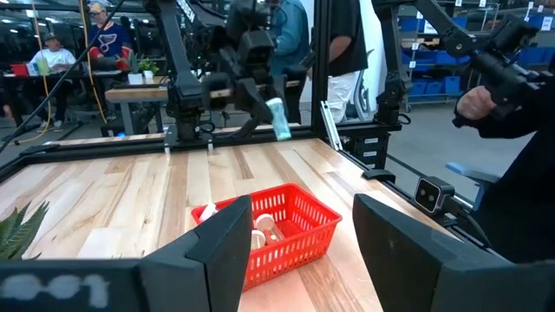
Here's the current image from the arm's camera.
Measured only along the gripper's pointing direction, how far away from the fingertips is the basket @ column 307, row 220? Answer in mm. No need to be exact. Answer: 238 mm
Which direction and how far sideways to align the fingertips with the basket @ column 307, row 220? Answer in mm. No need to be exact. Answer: right by 27 mm
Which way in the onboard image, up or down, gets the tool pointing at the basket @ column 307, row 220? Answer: down
